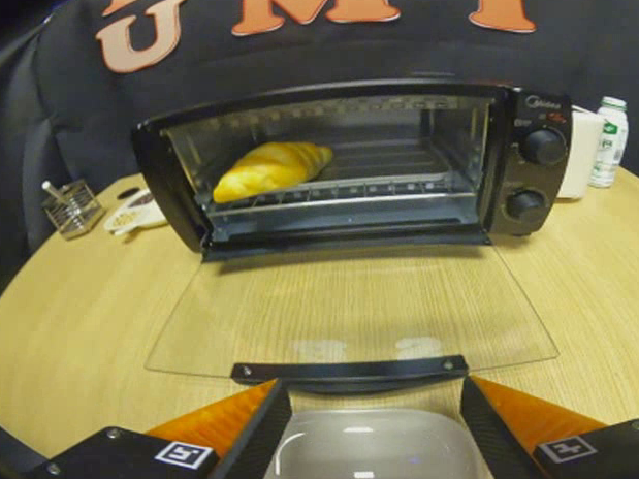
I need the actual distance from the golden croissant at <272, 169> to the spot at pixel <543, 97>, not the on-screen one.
Somewhere around 23.2 cm.
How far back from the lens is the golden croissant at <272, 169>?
About 29.6 cm.
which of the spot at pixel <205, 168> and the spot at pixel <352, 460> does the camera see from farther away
The spot at pixel <205, 168>.
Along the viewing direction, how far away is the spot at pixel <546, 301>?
Maybe 22.6 cm.
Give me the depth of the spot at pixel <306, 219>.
Depth: 32.9 cm.
